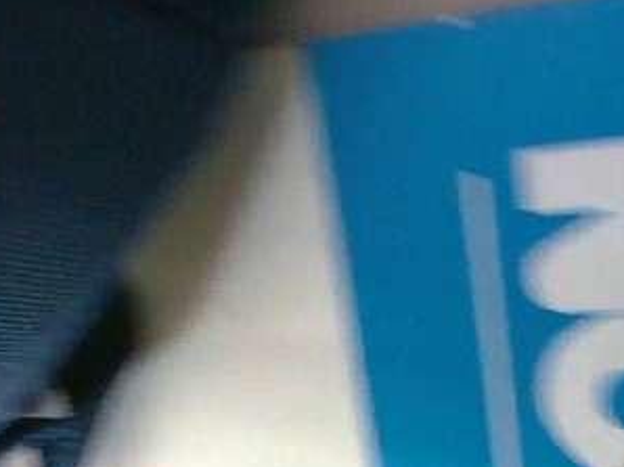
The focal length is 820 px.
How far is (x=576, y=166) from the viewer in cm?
8.0

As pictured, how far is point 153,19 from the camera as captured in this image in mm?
82

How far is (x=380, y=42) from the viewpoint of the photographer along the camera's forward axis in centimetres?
8.7

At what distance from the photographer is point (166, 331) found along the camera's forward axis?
4.45 inches

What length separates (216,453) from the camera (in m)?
0.114

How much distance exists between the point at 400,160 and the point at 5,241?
41 millimetres

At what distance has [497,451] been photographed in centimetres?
9.2

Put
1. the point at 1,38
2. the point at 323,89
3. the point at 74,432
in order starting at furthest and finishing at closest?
the point at 74,432 > the point at 323,89 > the point at 1,38

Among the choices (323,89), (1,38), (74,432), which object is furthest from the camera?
(74,432)

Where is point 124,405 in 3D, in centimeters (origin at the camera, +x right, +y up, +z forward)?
(-2.8, -2.6, 12.1)

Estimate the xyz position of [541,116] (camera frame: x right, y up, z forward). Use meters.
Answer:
(0.022, 0.011, 0.081)

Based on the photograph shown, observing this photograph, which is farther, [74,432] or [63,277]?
[74,432]

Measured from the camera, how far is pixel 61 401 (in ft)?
0.370

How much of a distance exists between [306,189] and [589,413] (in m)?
0.040

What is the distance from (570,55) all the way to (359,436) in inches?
2.02

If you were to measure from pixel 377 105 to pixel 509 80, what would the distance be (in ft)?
0.048

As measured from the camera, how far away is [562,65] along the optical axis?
3.11 inches

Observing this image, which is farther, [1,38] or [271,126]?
[271,126]

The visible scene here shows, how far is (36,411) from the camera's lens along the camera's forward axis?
0.112 metres

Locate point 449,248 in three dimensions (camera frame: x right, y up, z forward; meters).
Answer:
(0.015, -0.002, 0.089)
